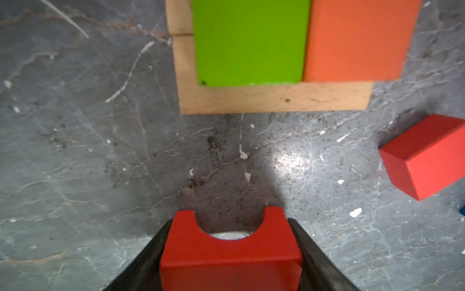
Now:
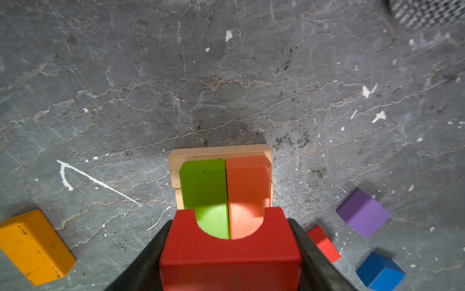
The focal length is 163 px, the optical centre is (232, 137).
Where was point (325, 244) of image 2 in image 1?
[459, 137]
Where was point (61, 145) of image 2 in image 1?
out of view
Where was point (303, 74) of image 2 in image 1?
out of view
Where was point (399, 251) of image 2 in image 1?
out of view
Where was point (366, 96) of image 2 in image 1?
out of view
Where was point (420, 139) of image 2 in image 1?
out of view
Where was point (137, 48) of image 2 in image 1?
out of view
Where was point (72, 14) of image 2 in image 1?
out of view
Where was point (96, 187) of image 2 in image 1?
out of view
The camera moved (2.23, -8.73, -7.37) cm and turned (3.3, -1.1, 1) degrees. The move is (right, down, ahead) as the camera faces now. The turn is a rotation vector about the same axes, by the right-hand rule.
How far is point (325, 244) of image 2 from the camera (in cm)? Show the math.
Match in image 1: (459, 137)
Lens distortion: small, but non-square pixels can throw off triangulation
Depth by eye ≈ 14.6 cm
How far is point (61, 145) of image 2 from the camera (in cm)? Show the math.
Match in image 1: out of view, so can't triangulate
Depth by eye ≈ 12.2 cm
